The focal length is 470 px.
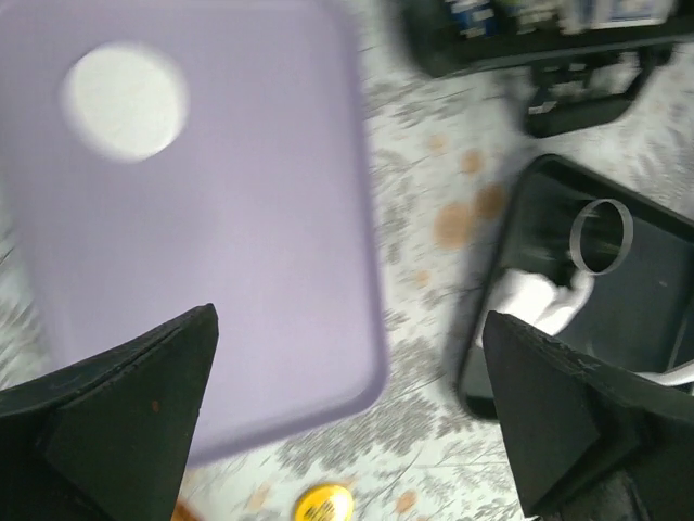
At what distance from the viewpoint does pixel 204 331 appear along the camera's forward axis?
0.454ft

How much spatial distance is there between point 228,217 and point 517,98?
262mm

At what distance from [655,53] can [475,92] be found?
16.2 cm

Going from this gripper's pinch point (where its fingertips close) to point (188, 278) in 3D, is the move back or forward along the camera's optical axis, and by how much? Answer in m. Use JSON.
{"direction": "forward", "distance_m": 0.158}

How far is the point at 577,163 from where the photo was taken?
0.399m

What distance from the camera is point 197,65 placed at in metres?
0.290

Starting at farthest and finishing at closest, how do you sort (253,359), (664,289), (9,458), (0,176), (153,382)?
(664,289) > (253,359) > (0,176) > (153,382) > (9,458)

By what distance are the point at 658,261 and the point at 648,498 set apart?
53.1cm

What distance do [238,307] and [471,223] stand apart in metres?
0.204

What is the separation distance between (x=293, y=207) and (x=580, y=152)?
0.931 ft

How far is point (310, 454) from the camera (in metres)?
0.368

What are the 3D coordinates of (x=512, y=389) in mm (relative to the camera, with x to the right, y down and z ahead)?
(44, 34, 121)

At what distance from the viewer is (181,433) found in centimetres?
12.1

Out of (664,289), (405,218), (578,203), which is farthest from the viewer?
(664,289)

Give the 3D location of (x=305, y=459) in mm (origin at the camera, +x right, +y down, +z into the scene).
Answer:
(-33, 158, 367)

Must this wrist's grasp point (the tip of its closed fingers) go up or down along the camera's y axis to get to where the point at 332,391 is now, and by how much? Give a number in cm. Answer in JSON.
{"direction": "down", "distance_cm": 8.2}

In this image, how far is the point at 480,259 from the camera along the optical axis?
1.325ft

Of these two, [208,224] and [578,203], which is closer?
[208,224]

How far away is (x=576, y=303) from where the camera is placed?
1.382ft

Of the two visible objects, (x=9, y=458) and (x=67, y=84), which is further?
(x=67, y=84)

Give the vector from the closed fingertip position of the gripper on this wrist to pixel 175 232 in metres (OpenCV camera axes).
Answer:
(-0.111, -0.038, 0.151)

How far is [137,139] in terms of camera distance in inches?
11.13

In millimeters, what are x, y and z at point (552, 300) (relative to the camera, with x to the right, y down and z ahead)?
(187, 36, 418)

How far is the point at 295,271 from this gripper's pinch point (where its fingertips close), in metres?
0.191

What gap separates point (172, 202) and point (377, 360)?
19.4 centimetres

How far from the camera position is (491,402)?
427 mm

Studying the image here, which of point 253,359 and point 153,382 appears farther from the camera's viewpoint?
point 253,359
